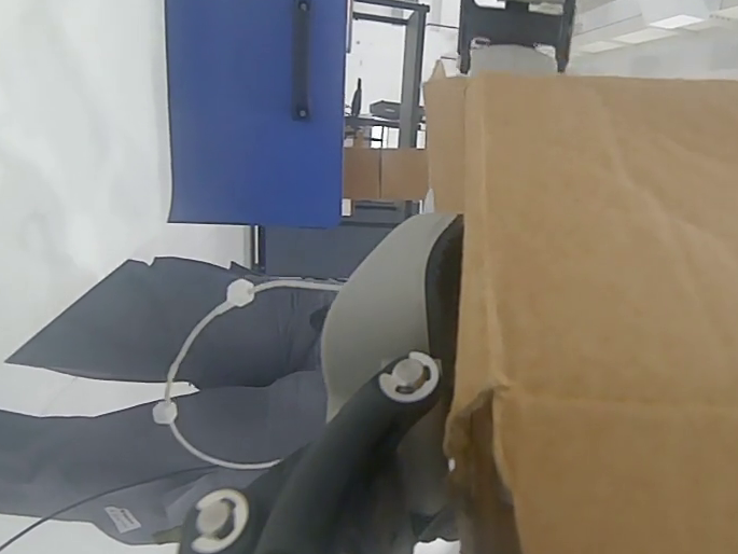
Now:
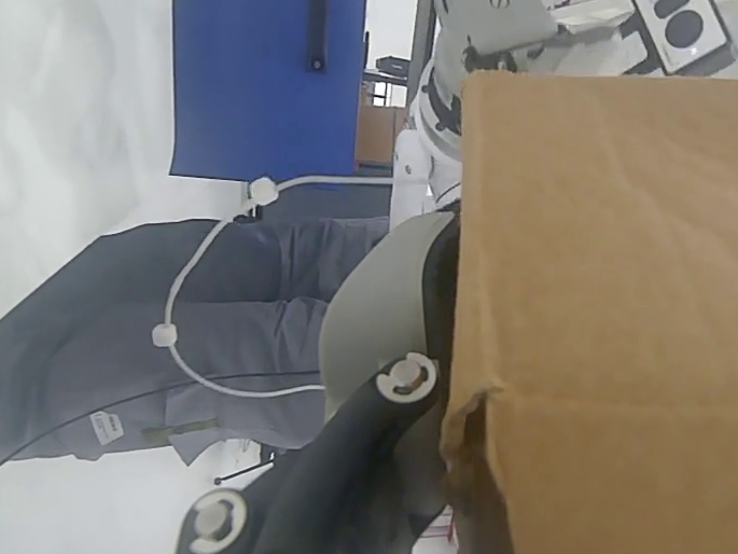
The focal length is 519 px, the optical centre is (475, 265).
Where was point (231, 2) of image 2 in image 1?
[220, 61]
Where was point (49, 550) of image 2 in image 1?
out of view
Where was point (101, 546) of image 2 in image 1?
out of view
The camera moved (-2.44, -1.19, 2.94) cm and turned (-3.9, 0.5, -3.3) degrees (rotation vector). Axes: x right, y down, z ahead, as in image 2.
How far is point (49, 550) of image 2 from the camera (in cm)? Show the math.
Same point in image 1: out of view, so can't triangulate
Estimated depth: about 154.5 cm
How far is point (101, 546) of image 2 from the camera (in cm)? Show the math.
Same point in image 1: out of view, so can't triangulate
Estimated depth: about 189.5 cm
